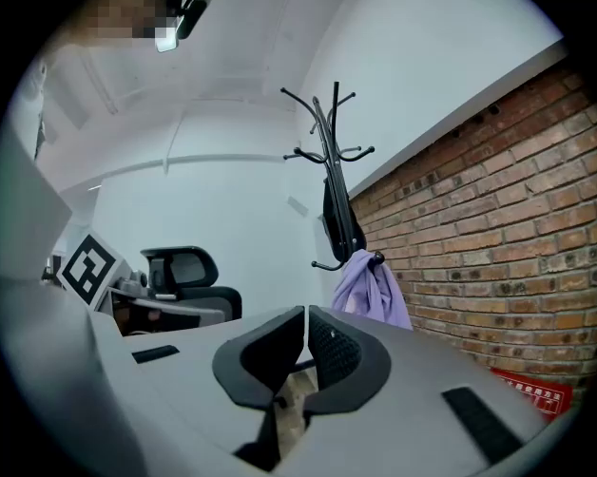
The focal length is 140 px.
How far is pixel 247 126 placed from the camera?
130.5 cm

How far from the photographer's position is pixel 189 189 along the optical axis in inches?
43.39

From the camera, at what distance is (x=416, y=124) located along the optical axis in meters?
0.331

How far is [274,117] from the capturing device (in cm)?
141.9

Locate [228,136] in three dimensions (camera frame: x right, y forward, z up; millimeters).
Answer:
(-739, 1234, 1065)

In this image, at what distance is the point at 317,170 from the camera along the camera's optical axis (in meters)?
1.130

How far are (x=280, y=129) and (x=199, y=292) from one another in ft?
5.727

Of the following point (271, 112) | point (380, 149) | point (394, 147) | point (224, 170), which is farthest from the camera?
point (271, 112)

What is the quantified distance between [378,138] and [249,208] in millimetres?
1083

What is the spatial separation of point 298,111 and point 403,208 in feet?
5.703

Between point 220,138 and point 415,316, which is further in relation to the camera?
point 220,138

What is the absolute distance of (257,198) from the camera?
126.2 cm

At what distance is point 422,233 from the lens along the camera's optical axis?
19.90 inches

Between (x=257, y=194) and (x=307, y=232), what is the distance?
22.93 inches

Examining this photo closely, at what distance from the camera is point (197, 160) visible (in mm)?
1144

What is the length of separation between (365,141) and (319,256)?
2.870 ft

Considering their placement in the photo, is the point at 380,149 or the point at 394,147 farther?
the point at 380,149

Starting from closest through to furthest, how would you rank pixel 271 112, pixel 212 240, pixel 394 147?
pixel 394 147, pixel 212 240, pixel 271 112

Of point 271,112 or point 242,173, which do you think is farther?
point 271,112

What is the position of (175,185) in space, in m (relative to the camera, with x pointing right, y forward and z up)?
(-1.153, 1.065, 0.487)

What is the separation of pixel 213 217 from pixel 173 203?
0.422 metres

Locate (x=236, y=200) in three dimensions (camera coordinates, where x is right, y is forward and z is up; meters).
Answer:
(-0.557, 1.206, 0.334)

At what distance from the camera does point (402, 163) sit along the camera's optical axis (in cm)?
55.1
